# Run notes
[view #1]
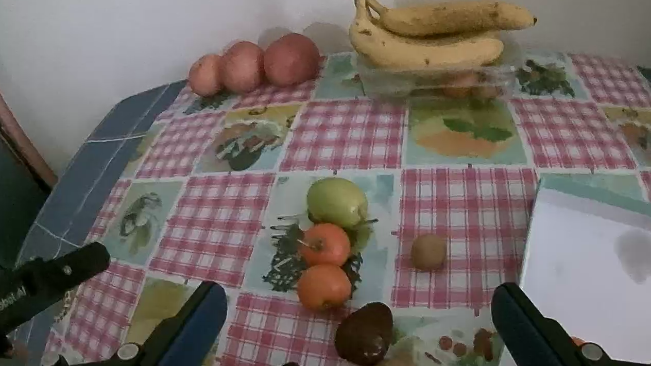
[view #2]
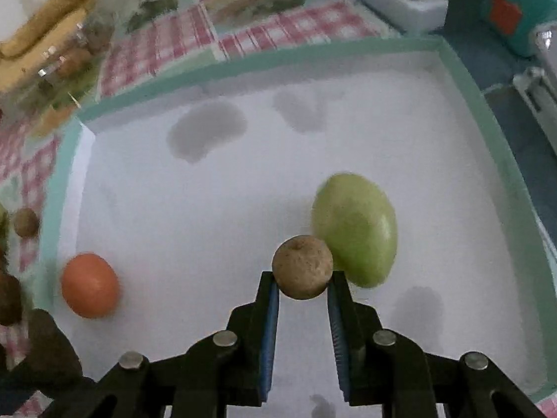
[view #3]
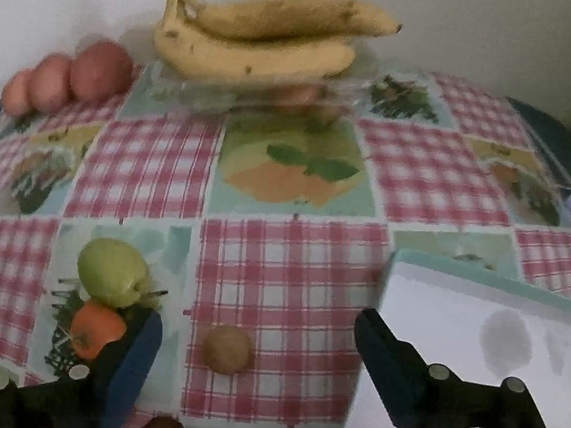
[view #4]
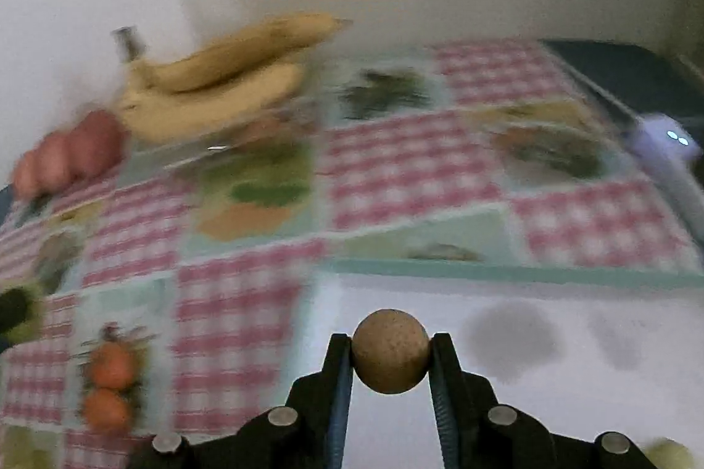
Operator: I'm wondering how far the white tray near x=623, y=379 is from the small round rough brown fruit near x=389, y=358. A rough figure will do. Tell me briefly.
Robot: About 16 cm apart.
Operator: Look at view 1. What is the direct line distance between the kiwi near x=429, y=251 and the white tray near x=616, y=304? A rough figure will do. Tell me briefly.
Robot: It's about 16 cm.
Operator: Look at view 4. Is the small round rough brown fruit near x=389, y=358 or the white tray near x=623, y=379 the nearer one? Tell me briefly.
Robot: Pretty sure it's the small round rough brown fruit.
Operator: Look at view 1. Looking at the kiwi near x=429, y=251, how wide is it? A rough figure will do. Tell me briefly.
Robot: Roughly 3 cm.
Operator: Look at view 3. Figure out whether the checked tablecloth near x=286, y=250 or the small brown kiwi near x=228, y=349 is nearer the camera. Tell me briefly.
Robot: Looks like the small brown kiwi.
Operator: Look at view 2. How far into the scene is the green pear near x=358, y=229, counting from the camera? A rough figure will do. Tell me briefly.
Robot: That's 13 cm.
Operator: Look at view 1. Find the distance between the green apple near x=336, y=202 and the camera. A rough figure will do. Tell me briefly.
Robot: Depth: 24 cm.
